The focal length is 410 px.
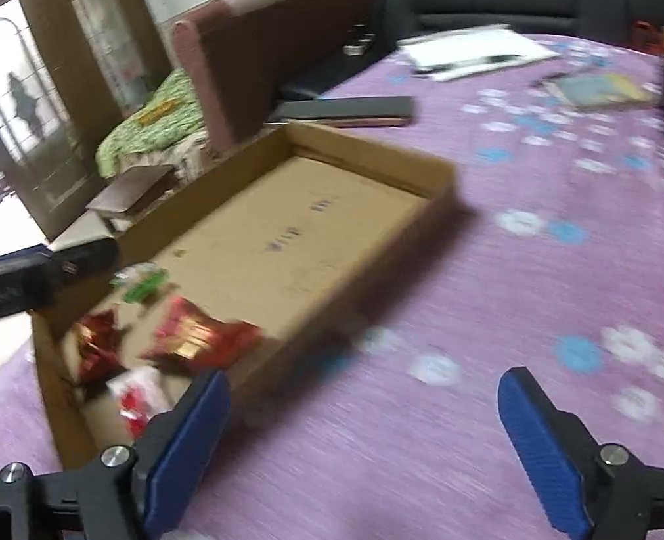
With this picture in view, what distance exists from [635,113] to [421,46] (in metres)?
0.36

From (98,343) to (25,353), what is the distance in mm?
144

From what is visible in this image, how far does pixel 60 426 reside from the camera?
18.9 cm

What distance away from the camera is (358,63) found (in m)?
1.36

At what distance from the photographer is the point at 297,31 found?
133.3 centimetres

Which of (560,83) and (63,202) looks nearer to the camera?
(560,83)

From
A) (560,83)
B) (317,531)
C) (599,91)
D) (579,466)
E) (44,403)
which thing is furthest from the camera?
(560,83)

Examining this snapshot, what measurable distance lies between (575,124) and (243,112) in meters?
1.22

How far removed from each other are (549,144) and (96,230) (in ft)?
8.86

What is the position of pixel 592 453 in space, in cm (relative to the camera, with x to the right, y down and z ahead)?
(5.5, 4.0, 6.7)

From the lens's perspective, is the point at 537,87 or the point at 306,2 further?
the point at 306,2

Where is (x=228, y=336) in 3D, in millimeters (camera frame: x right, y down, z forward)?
(-58, 38, 221)

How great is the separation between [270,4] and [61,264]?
1.41 metres

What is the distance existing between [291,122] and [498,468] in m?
0.34

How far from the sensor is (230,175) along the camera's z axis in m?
0.36

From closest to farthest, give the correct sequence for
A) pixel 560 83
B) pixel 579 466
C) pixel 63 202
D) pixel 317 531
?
pixel 579 466, pixel 317 531, pixel 560 83, pixel 63 202

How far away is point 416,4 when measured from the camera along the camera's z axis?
50.77 inches

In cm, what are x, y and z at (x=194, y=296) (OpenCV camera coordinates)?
(-10.0, 1.9, 28.1)

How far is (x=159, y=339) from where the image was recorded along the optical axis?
0.23 meters

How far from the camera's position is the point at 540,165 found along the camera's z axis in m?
0.28

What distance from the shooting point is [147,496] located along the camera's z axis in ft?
0.21

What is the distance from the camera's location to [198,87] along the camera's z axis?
1258mm
